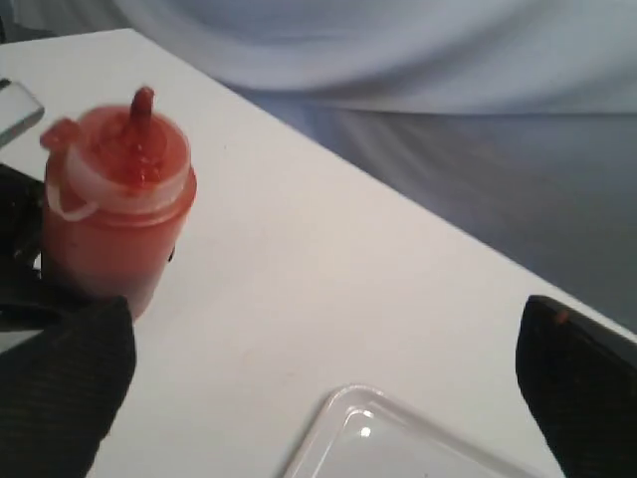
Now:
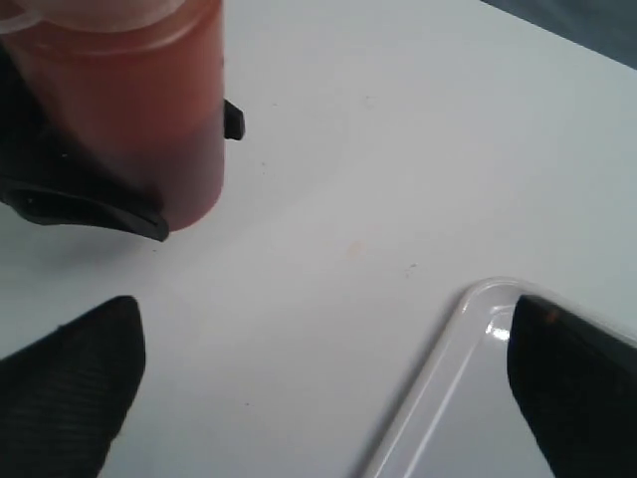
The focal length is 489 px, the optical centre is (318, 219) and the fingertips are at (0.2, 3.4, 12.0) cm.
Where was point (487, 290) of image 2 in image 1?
[346, 392]
